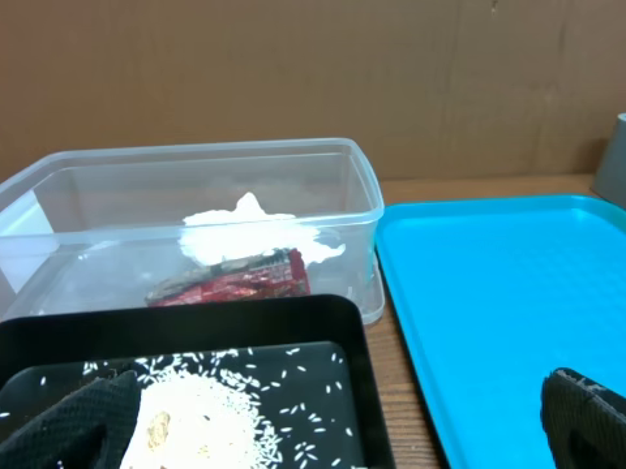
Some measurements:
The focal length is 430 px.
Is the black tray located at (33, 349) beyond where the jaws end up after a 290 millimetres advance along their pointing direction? Nope.
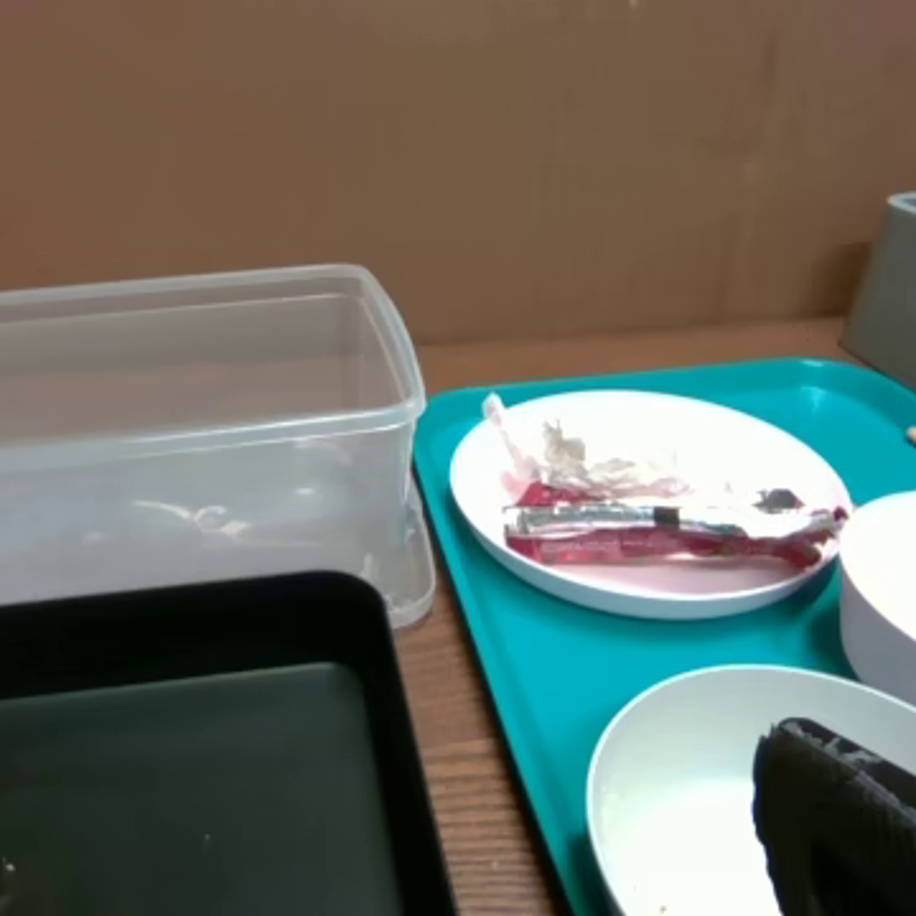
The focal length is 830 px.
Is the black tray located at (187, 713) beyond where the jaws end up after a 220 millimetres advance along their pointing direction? Nope.
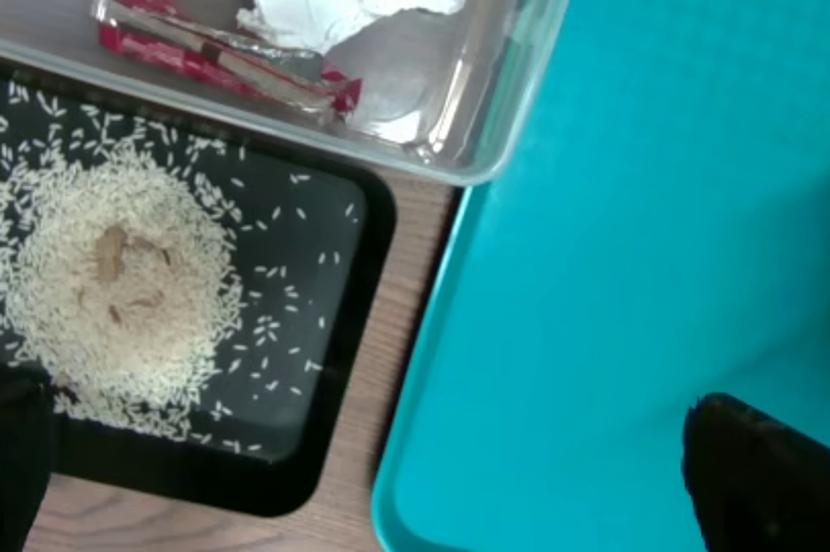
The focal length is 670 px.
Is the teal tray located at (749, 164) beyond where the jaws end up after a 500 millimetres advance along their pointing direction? Nope.
